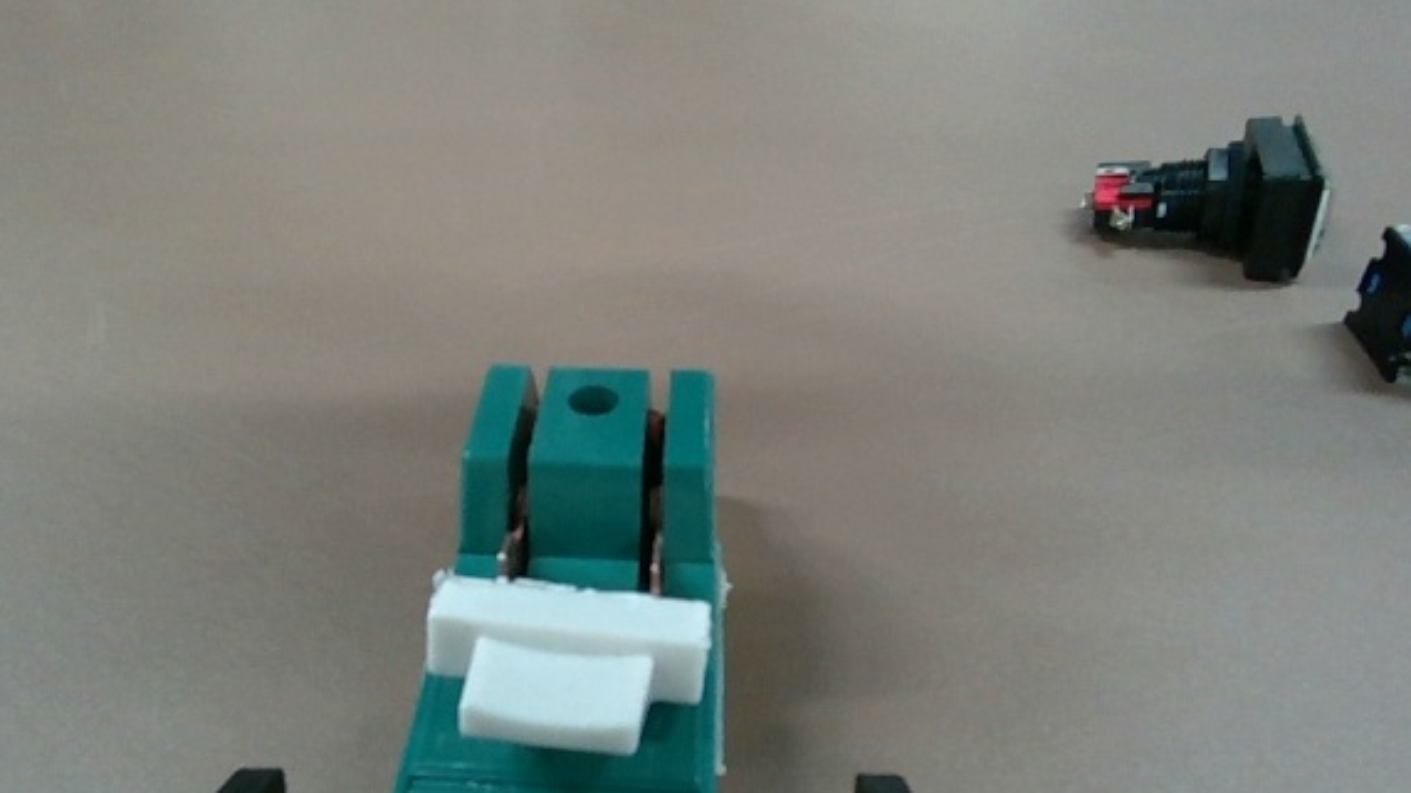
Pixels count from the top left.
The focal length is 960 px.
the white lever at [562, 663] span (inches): 1.4
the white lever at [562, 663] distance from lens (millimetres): 122
